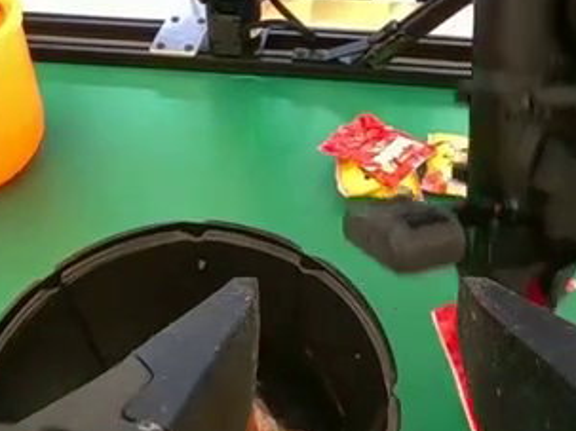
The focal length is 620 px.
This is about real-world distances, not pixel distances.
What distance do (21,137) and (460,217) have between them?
37.7 centimetres

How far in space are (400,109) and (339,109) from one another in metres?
0.058

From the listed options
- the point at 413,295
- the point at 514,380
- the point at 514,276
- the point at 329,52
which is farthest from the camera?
the point at 329,52

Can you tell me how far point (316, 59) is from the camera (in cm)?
61.5

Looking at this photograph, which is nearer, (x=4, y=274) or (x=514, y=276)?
(x=514, y=276)

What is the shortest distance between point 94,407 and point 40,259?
0.432 meters

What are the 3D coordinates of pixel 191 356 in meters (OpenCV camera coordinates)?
(-0.012, 0.017, 0.075)

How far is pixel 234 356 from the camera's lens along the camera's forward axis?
85 mm

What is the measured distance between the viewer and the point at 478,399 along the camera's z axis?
0.303ft

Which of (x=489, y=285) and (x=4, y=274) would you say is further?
(x=4, y=274)

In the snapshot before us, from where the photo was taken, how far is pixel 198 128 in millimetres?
568

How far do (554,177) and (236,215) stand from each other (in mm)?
277

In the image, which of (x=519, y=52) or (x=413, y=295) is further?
(x=413, y=295)

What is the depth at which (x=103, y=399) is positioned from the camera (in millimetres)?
65

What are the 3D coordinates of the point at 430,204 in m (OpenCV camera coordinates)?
(0.062, -0.005, 0.270)

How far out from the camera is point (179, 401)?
6.5 cm

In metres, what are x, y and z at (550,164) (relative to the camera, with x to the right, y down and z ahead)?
(0.111, -0.022, 0.262)

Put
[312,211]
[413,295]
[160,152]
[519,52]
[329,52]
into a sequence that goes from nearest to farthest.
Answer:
[519,52]
[413,295]
[312,211]
[160,152]
[329,52]

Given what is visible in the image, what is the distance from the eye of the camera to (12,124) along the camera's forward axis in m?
0.480

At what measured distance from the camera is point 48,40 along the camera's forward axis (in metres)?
0.654

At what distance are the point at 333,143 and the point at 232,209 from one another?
10.2 cm

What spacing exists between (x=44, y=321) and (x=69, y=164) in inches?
10.87

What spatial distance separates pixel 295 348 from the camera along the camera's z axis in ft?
1.102
